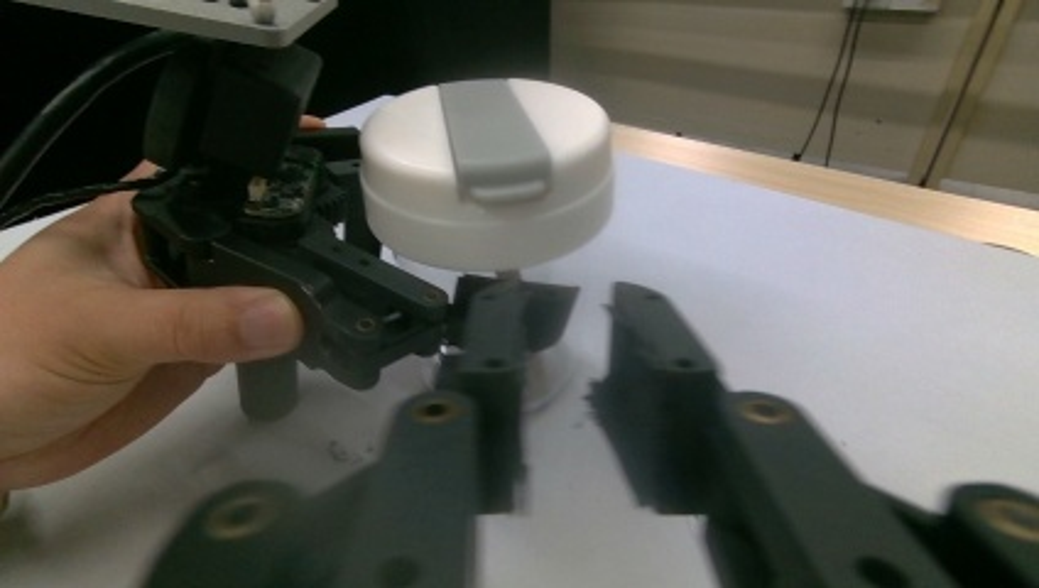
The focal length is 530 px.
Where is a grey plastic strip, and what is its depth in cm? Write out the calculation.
Location: (498, 153)
Edge pixels: (451, 149), (535, 132)
Apparent span = sqrt((535 - 451)^2 + (149 - 132)^2) = 86 px
True span: about 2.5 cm
Distance = focal length * true span / apparent span = 530 * 2.5 / 86 = 15.4 cm
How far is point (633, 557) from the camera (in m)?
0.17
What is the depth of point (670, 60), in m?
1.43
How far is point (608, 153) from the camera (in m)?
0.16
